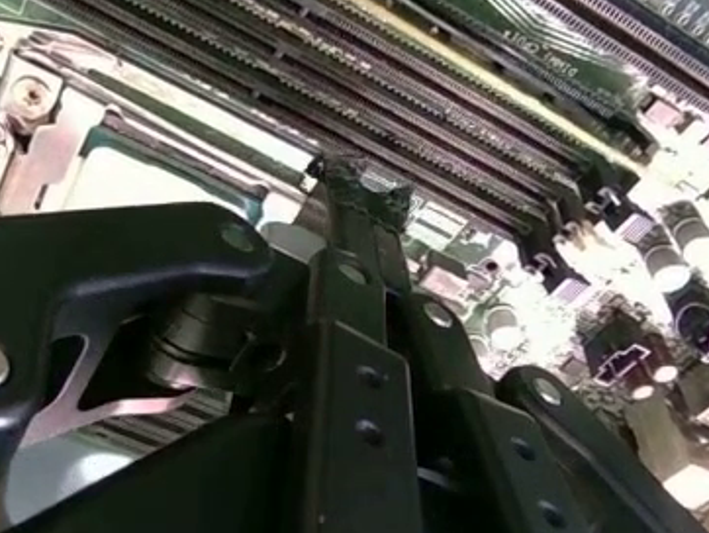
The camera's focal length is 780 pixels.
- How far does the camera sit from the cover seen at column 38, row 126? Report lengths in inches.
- That's 6.5 inches.
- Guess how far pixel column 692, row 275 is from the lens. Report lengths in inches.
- Roughly 7.8 inches from the viewpoint.
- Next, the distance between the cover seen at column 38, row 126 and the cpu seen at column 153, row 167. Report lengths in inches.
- Roughly 1.1 inches in a straight line.
